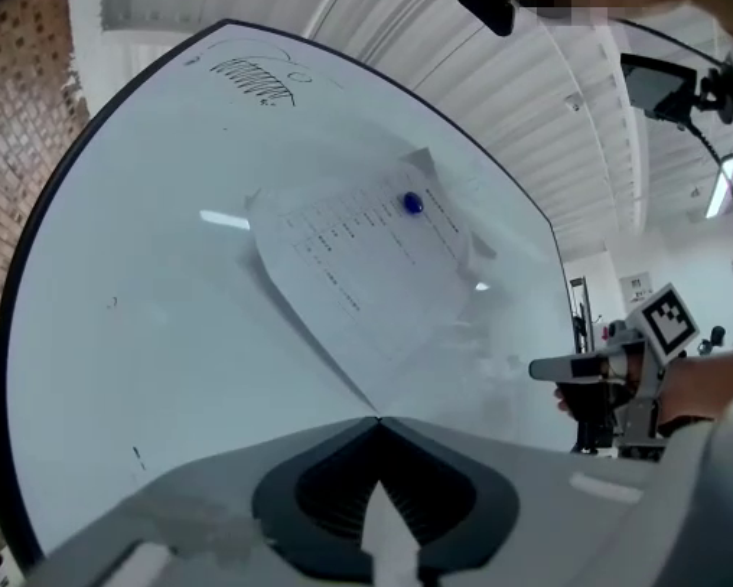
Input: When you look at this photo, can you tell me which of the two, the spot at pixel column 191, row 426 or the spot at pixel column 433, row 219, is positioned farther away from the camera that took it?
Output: the spot at pixel column 433, row 219
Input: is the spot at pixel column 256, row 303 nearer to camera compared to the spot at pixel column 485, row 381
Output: yes
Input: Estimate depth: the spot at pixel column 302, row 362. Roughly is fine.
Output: ~16 cm
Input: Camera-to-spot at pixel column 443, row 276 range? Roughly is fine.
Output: ~26 cm
